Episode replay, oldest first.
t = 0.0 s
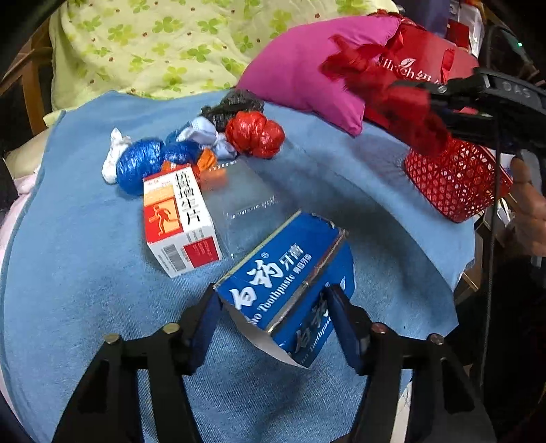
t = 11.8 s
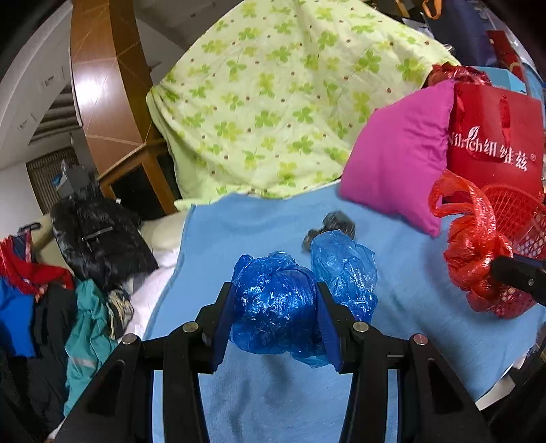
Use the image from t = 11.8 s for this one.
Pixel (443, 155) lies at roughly 31.7 centimeters from the camera.
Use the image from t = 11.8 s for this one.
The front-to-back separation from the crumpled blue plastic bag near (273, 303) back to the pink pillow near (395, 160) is 29.4 centimeters.
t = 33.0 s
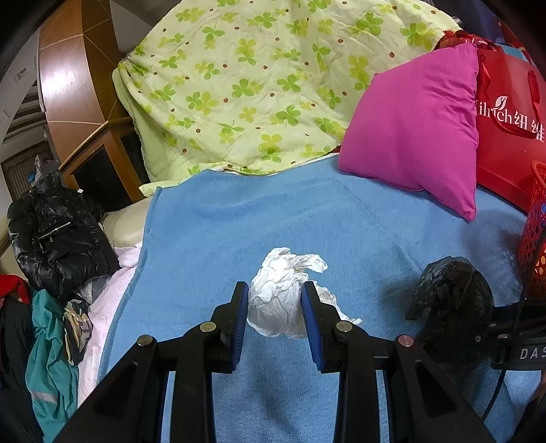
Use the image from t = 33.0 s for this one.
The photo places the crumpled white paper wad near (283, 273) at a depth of 11.9 centimeters.
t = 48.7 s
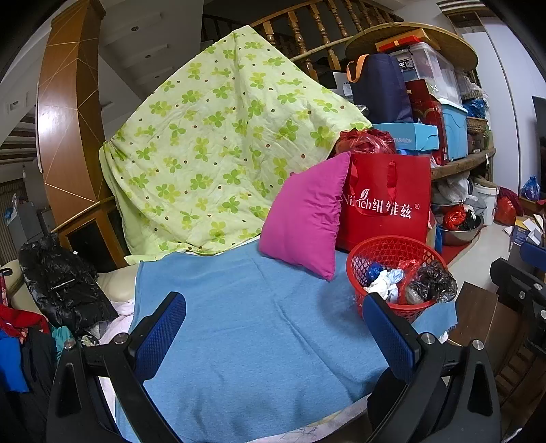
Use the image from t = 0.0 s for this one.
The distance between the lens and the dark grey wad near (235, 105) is 28.8 centimeters.
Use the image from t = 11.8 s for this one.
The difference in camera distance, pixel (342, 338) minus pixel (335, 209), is -51.3 centimeters.
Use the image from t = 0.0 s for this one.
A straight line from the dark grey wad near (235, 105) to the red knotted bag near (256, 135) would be 11.5 centimeters long.
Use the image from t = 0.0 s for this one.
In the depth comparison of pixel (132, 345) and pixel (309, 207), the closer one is pixel (132, 345).
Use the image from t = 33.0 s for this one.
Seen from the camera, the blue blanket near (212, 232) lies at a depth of 45.6 centimeters.
